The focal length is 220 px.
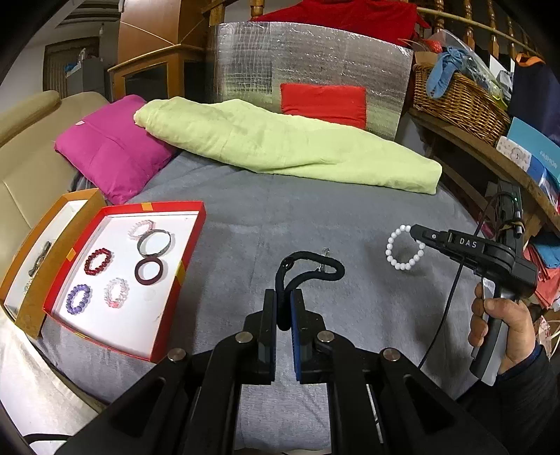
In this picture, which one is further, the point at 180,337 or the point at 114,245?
the point at 114,245

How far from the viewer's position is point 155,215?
366mm

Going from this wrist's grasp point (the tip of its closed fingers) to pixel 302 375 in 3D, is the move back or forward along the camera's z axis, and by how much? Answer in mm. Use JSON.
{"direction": "back", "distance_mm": 64}

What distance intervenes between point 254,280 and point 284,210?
0.171 meters

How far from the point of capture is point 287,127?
0.571 m

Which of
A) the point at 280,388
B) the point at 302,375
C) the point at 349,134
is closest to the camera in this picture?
the point at 302,375

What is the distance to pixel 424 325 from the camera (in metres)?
0.241

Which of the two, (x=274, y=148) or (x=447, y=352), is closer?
(x=447, y=352)

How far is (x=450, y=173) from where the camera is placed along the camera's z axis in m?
0.791

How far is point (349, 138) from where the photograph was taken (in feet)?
1.861

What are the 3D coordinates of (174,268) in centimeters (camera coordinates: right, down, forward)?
(-15.2, 4.0, 28.5)

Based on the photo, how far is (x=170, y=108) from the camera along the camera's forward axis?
442 mm

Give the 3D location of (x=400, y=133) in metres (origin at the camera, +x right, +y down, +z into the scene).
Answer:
(0.665, -0.590, 0.938)

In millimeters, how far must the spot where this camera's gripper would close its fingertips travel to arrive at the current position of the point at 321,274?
32

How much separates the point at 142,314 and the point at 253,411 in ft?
0.602

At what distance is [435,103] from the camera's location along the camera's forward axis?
0.528 metres

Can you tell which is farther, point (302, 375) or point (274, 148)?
point (274, 148)

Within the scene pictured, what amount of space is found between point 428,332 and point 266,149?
0.508m

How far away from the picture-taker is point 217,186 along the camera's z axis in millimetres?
466

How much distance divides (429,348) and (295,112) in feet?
3.308

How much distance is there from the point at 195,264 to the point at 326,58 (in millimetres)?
1049

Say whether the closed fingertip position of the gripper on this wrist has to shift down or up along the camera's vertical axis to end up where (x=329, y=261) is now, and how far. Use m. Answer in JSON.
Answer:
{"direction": "up", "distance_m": 0.020}

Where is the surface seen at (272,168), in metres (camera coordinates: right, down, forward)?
(-0.017, -0.180, 0.519)

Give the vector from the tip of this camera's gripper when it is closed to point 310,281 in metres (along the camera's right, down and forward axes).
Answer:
(0.044, 0.023, 0.163)

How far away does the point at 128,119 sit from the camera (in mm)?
433

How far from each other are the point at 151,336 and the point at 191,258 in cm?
13.5

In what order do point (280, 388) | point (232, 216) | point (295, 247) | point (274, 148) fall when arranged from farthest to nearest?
point (274, 148), point (232, 216), point (295, 247), point (280, 388)
